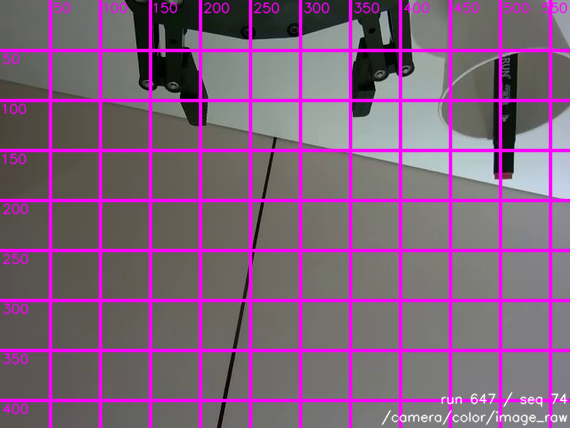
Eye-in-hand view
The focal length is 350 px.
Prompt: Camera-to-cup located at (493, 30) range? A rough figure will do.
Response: 228 millimetres

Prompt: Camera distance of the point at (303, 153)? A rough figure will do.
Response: 498 millimetres

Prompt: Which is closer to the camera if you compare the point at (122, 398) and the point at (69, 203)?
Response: the point at (122, 398)

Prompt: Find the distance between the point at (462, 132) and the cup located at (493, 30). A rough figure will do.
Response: 78 millimetres

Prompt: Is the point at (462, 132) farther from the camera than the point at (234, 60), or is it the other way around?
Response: the point at (234, 60)

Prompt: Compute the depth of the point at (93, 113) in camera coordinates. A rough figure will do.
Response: 467 millimetres

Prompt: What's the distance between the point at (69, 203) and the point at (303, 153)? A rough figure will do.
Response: 301 millimetres

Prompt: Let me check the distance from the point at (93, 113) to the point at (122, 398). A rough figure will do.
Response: 353 millimetres

